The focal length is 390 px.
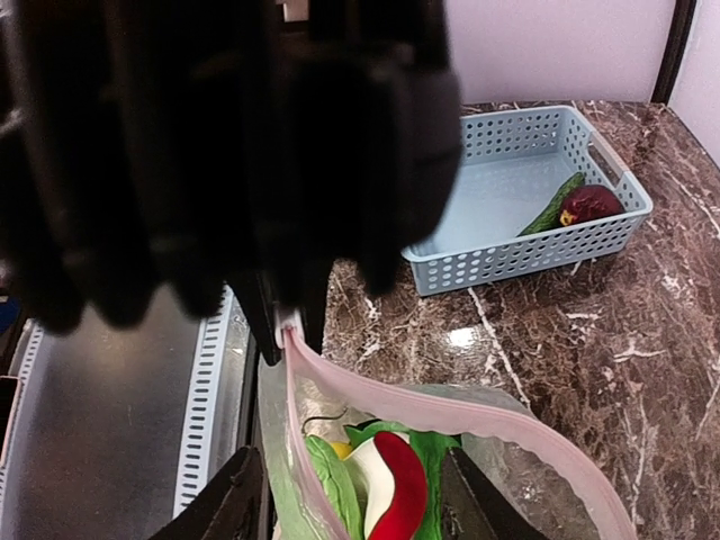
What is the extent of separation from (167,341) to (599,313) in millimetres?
514

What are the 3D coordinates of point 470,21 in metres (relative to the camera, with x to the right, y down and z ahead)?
(0.198, -0.407, 0.520)

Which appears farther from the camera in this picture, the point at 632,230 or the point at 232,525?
the point at 632,230

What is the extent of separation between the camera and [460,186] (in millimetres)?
496

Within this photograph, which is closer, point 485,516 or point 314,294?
point 485,516

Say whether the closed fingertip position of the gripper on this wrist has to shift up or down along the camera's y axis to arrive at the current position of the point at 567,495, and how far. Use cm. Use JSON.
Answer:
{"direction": "down", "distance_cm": 15.1}

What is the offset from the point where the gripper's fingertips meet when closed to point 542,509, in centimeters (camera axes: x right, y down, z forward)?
(17.1, 15.9, 17.4)

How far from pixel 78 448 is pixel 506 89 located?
883mm

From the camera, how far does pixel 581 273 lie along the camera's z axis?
394 millimetres

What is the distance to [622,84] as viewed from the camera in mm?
575

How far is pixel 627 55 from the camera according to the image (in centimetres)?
52.5

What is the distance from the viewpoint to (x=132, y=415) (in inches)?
15.50

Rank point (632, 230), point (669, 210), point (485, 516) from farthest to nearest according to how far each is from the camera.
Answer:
point (669, 210), point (632, 230), point (485, 516)

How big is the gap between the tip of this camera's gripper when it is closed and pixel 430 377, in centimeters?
28.9

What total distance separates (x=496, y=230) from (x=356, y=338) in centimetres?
21.4

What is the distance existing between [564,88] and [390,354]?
60.7 cm

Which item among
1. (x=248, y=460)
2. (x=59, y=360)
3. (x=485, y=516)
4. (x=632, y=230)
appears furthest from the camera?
(x=59, y=360)

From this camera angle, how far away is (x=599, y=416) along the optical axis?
0.305 metres

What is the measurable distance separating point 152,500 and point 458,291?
1.354 ft

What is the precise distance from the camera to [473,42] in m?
0.549

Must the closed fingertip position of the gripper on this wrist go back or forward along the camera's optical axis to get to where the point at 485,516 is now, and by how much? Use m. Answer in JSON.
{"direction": "back", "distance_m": 0.033}

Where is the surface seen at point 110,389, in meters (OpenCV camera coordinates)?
(-0.309, 0.154, 0.419)

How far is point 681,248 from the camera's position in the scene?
37.9cm

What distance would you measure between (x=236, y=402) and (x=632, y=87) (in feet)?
2.899

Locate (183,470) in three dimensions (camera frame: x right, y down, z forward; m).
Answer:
(-0.177, 0.213, 0.349)

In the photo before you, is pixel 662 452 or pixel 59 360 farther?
pixel 59 360

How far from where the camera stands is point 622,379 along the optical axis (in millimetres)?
318
